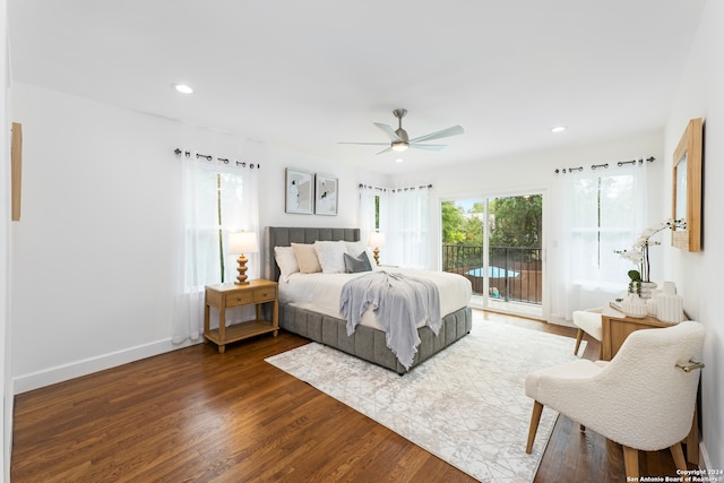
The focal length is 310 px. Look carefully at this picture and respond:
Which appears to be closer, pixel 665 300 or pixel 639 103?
pixel 665 300

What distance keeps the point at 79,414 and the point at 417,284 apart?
2868 millimetres

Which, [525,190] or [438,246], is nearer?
[525,190]

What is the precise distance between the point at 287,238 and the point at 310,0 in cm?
312

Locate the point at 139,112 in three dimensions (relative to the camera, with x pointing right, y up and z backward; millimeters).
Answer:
(-2260, 1311, -3186)

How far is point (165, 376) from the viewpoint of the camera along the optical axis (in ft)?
9.37

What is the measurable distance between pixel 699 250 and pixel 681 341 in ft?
2.69

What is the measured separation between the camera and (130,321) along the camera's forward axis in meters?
3.16

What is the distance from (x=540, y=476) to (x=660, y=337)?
0.98 meters

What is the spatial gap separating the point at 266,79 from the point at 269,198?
2.05 m

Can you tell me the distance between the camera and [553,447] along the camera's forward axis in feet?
6.36

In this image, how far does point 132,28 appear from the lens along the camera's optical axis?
1897 mm

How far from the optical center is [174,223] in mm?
3410

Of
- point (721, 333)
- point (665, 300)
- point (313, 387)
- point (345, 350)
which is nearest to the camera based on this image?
point (721, 333)

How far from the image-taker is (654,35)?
1.93m

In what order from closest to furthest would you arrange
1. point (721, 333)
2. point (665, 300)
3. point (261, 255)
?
point (721, 333)
point (665, 300)
point (261, 255)

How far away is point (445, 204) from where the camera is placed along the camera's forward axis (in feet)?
18.9

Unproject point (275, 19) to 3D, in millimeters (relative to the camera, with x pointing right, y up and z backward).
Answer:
(-503, 1289, -1821)

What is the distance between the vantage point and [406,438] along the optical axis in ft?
6.63

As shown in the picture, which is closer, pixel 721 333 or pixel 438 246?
pixel 721 333

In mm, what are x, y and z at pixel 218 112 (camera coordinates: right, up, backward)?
(-1457, 1313, -3189)

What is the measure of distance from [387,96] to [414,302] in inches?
74.3

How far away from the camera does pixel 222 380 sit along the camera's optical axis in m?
2.78
